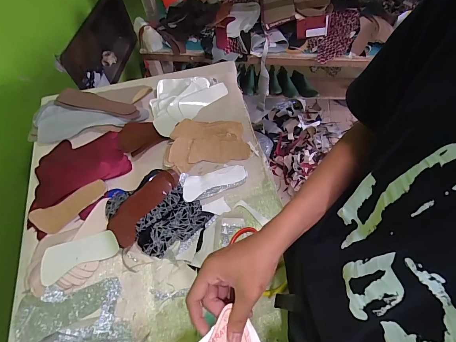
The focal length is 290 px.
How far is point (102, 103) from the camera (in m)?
0.849
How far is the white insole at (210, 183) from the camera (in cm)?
74.8
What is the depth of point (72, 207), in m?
0.685
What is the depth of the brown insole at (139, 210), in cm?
68.5
